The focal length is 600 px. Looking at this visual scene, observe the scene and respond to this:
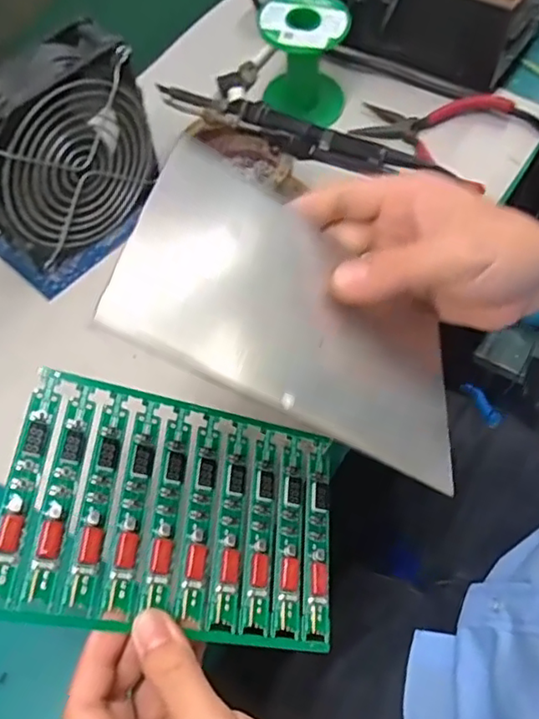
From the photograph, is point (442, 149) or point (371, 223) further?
point (442, 149)

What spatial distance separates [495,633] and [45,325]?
0.391m

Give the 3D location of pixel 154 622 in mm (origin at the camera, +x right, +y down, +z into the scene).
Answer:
(-51, 117, 259)

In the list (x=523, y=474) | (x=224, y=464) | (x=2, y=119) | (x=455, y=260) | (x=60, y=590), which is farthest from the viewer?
(x=523, y=474)

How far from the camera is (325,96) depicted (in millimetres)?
538

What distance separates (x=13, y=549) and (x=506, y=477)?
46.0cm

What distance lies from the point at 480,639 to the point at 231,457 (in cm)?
25.3

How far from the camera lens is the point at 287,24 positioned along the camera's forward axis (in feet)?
1.535

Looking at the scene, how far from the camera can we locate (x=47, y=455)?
0.942 ft

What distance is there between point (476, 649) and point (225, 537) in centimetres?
24.9

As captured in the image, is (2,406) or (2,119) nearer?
(2,119)

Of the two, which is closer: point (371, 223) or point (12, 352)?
point (371, 223)

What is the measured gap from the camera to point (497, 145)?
498mm

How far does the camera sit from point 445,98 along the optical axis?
0.529 m

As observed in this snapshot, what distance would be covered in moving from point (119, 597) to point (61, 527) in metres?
0.041

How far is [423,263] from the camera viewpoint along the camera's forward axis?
0.286 meters

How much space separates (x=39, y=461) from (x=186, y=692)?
0.409 ft

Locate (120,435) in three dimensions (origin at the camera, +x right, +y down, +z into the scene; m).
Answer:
(-0.075, 0.040, 0.306)

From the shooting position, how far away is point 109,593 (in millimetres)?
266

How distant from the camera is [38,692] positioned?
1.060 feet

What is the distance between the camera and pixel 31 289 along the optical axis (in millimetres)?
449

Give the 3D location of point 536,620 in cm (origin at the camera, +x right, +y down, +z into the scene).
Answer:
(17.5, 17.1, 36.9)

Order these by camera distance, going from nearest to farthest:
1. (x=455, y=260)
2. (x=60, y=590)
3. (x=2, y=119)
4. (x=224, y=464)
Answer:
(x=60, y=590), (x=455, y=260), (x=224, y=464), (x=2, y=119)
